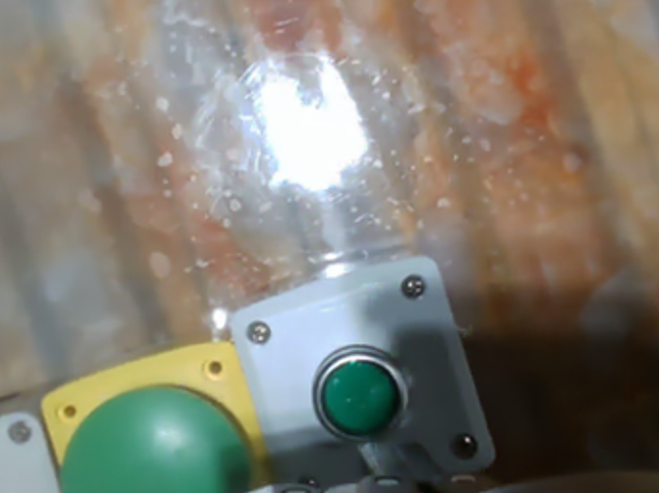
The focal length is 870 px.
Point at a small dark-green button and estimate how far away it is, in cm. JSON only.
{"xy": [358, 387], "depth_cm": 26.8}
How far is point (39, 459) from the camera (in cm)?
29.5
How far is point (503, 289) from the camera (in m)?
0.344
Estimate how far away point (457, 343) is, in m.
0.274
